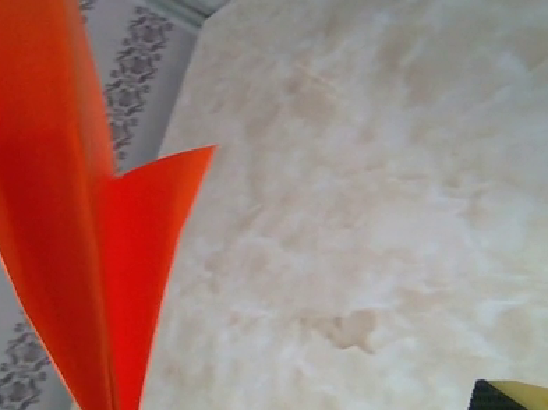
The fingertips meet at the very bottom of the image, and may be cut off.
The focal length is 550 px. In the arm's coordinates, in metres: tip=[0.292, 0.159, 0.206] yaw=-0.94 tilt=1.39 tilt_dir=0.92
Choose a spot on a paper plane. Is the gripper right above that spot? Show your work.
Paper plane: at (35, 154)
Going straight down, the gripper lands: right of the picture
Error right in the picture ≈ -0.028 m
Error up in the picture ≈ 0.071 m
Picture right, in the arm's axes = (cos(yaw), sin(yaw)) = (cos(-0.94), sin(-0.94)) = (0.590, -0.808)
Picture up, in the arm's axes = (-sin(yaw), cos(yaw)) = (0.808, 0.590)
Move = error right × picture right + error up × picture up = -0.028 × (0.590, -0.808) + 0.071 × (0.808, 0.590) = (0.041, 0.065) m
New position = tip + move = (0.292, 0.159) + (0.041, 0.065) = (0.333, 0.224) m
Distance to move = √(0.041² + 0.065²) = 0.077 m
Lined up (within 0.02 m)? 0.077 ≥ 0.02, so no
